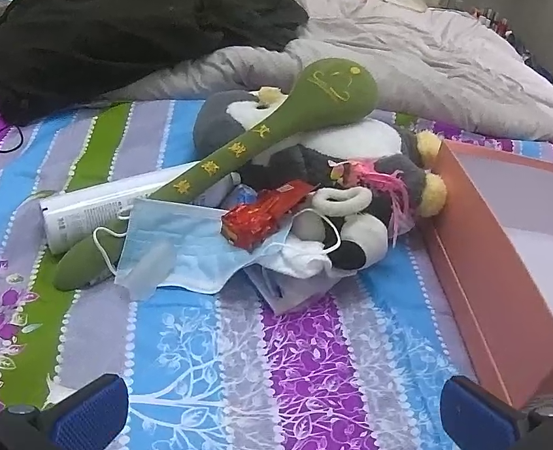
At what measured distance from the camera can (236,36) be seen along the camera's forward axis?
796 mm

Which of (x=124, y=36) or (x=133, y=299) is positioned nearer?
(x=133, y=299)

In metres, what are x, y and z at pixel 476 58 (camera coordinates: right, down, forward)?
(0.553, -0.475, 1.235)

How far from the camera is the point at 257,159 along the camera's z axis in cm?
57.5

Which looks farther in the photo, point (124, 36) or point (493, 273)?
point (124, 36)

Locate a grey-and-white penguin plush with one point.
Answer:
(365, 150)

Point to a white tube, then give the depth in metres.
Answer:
[97,212], 0.478 metres

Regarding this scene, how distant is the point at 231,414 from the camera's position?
0.370m

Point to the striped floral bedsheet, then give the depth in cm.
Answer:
(221, 379), 39.7 cm

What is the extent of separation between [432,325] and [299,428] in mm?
198

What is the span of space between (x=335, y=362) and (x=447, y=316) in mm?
155

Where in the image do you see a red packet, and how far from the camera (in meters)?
[267,212], 0.481 meters

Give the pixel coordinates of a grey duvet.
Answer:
(418, 52)

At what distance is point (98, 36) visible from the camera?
25.67 inches

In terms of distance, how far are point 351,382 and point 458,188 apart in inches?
10.26

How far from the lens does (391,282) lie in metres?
0.531

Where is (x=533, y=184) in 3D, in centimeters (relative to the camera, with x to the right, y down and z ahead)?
(36.4, -6.3, 63.0)

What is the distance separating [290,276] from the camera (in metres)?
0.475

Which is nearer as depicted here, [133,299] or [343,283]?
[133,299]

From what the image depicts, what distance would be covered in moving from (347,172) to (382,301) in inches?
5.67

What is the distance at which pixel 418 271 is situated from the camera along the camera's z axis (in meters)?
0.555

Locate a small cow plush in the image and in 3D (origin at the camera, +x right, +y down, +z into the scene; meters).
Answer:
[352,229], at (0.075, 0.004, 0.478)

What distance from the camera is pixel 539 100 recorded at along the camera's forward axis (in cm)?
112.5
